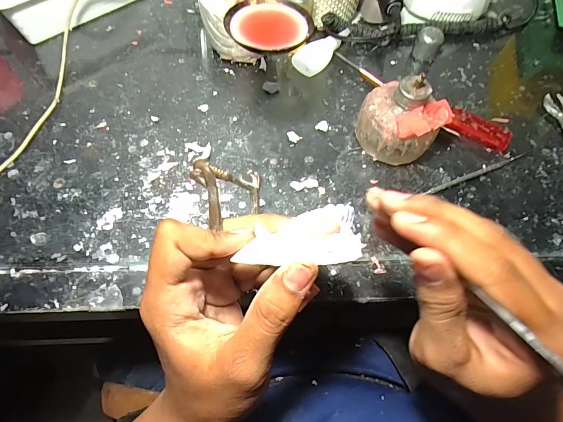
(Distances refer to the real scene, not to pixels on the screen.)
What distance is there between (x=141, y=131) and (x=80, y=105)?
0.075m

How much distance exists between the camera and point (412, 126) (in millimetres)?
316

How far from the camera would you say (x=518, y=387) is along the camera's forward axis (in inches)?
6.68

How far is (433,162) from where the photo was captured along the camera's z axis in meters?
0.361

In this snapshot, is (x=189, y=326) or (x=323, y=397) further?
(x=323, y=397)

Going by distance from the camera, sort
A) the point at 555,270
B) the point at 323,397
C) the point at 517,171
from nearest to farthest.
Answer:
the point at 323,397 < the point at 555,270 < the point at 517,171

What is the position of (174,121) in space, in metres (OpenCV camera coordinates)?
(-0.111, -0.092, 0.370)

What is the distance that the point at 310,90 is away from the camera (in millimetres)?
404

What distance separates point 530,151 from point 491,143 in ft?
0.149

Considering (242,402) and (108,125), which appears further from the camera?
(108,125)

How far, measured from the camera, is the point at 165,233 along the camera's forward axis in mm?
184

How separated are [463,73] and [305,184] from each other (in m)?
0.252

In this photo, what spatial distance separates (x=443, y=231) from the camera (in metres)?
0.167

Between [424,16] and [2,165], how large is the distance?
505 mm

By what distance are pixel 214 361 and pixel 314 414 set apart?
0.401 feet

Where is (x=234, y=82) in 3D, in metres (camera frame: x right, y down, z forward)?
(-0.053, -0.145, 0.401)

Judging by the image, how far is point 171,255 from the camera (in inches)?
7.22

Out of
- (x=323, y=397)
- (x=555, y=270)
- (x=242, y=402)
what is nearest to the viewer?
(x=242, y=402)

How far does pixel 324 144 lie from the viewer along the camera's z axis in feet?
1.208

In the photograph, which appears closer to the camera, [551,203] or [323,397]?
[323,397]

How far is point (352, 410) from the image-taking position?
0.265 metres

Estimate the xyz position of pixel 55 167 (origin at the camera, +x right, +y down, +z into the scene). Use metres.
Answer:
(-0.213, -0.041, 0.337)

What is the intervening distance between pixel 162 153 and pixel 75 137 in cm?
8.9
